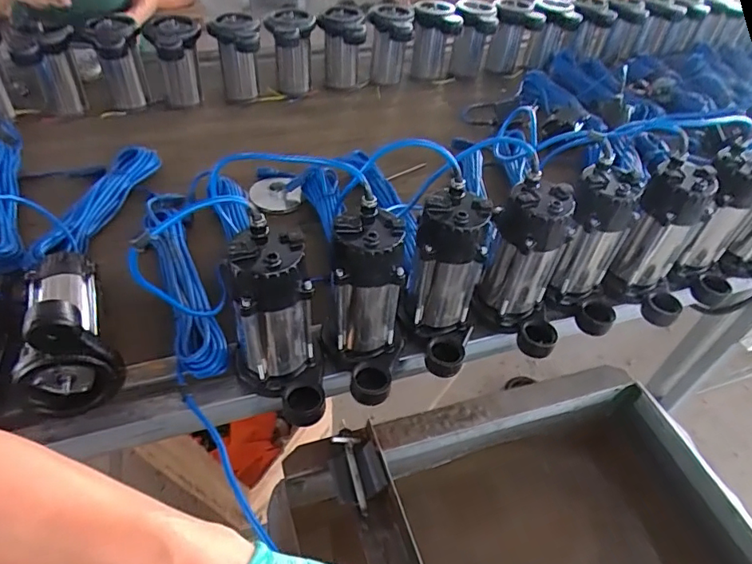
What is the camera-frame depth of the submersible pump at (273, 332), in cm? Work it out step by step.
Edge pixels: (258, 212), (291, 425)
Physical size across the line of sight: about 27.2 cm
Size in pixels = sqrt((291 - 258)^2 + (425 - 212)^2) = 216 px
Focal length: about 510 px
Depth = focal length * physical size / size in pixels = 510 * 27.2 / 216 = 64.2 cm
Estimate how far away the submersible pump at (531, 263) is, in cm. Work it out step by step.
Edge pixels: (549, 181), (523, 353)
Physical size across the line of sight: about 25.7 cm
Size in pixels = sqrt((549 - 523)^2 + (353 - 181)^2) = 174 px
Depth = focal length * physical size / size in pixels = 510 * 25.7 / 174 = 75.3 cm
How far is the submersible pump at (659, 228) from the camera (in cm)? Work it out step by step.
Edge pixels: (708, 164), (641, 312)
Physical size across the line of sight: about 26.2 cm
Size in pixels = sqrt((708 - 641)^2 + (312 - 164)^2) = 162 px
Depth = focal length * physical size / size in pixels = 510 * 26.2 / 162 = 82.5 cm
